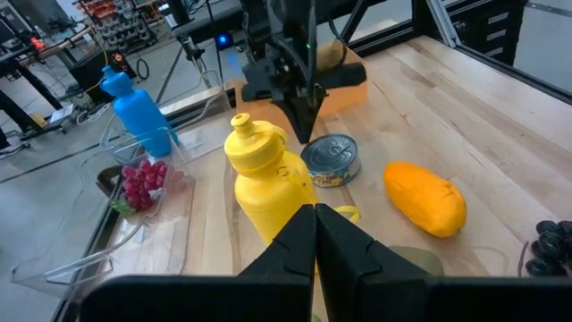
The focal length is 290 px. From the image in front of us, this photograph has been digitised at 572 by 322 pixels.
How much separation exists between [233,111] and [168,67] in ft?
13.987

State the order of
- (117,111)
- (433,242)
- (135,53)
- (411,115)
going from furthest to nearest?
1. (135,53)
2. (117,111)
3. (411,115)
4. (433,242)

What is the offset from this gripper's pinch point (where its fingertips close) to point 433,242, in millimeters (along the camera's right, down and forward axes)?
(146, 66, 200)

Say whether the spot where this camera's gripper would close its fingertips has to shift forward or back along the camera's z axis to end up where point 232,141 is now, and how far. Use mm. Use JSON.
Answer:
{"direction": "forward", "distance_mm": 131}

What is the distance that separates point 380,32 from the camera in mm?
725

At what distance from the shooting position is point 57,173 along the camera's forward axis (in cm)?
299.1

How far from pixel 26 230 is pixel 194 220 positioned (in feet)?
9.136

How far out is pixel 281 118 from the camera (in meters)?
0.547

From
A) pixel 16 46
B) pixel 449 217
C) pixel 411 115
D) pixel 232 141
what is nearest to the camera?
pixel 232 141

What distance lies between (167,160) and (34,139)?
4.793 metres

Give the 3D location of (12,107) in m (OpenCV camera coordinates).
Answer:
(-3.399, -0.688, 3.526)

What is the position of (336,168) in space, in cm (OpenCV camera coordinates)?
(6.5, 0.6, 39.5)

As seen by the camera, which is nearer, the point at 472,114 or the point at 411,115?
the point at 472,114

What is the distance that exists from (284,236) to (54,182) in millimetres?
3658

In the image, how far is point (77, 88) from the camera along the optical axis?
3974mm

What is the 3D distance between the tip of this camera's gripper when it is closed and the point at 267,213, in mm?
150

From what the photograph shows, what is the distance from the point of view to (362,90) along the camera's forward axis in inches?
21.48

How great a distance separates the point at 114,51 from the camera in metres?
4.490

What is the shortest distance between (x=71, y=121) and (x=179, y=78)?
1.597m

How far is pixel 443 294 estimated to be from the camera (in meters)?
0.035

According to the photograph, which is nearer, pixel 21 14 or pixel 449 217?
pixel 449 217

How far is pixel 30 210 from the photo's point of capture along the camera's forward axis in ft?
8.426

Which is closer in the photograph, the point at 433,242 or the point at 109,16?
the point at 433,242

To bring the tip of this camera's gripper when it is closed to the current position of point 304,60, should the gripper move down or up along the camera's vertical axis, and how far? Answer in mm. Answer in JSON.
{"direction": "up", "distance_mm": 152}

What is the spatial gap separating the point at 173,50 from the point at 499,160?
5547mm

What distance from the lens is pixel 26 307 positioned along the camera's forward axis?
166.3 cm

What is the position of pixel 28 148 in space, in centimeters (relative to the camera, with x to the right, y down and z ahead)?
(-347.1, -19.8, 381.7)
